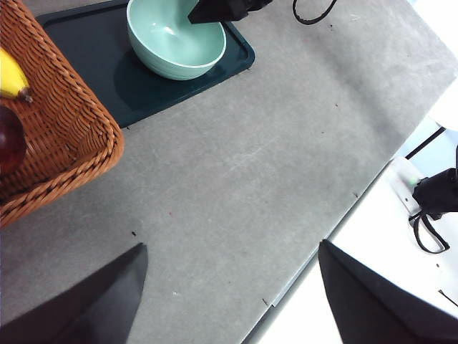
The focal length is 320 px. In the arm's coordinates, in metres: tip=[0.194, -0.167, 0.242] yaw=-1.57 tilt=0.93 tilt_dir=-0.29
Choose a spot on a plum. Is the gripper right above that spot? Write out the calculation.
Plum: pixel (11, 140)
Going straight down, the gripper lands at: (150, 318)
Error right in the image ≈ -0.138 m
Error up in the image ≈ 0.120 m
Image right, in the arm's axes = (cos(yaw), sin(yaw)) = (cos(-1.57), sin(-1.57)) = (0.001, -1.000)
Image up, in the arm's axes = (-sin(yaw), cos(yaw)) = (1.000, 0.001)
Move = error right × image right + error up × image up = -0.138 × (0.001, -1.000) + 0.120 × (1.000, 0.001) = (0.120, 0.138) m
Target = tip + move = (0.194, -0.167) + (0.120, 0.138) = (0.314, -0.029) m
Distance to move = √(0.120² + 0.138²) = 0.183 m
Lined up (within 0.02 m)? 0.183 ≥ 0.02, so no
